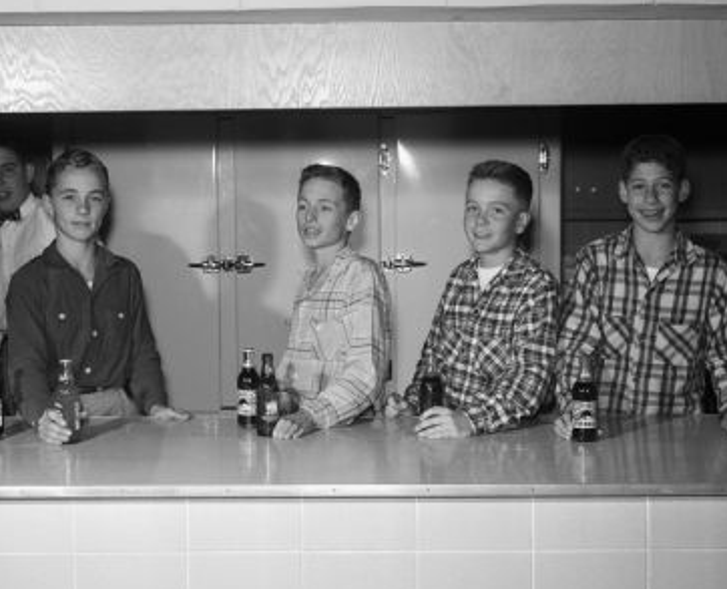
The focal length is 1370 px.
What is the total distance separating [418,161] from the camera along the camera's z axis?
18.8 ft

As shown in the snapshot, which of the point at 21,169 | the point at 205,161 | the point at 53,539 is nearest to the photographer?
the point at 53,539

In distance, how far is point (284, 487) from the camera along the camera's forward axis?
2.80 meters

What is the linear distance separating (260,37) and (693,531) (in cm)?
139

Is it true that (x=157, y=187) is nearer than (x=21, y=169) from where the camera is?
No

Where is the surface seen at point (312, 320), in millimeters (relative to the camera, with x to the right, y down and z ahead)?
(-126, 64, 3373)

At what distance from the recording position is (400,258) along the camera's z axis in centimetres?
576

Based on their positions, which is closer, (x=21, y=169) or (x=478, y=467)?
(x=478, y=467)

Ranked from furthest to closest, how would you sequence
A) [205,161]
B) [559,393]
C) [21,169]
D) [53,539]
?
[205,161]
[21,169]
[559,393]
[53,539]

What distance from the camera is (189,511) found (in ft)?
9.28

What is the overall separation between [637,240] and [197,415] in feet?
3.96

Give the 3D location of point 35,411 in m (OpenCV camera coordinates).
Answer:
(-0.80, 0.28, 3.32)

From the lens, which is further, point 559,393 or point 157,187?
point 157,187

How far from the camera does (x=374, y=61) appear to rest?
2.96 m

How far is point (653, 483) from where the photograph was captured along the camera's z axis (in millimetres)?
2810

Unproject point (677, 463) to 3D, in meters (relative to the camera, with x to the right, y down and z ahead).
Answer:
(0.68, 0.36, 2.97)

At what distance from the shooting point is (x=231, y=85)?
2.97 m

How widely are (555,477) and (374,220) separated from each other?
2999 mm

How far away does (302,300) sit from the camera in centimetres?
340

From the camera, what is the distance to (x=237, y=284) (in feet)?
18.9

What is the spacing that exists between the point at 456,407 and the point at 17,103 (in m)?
1.26

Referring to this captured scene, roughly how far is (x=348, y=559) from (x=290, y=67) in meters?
1.06

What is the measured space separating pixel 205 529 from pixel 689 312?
1320 mm
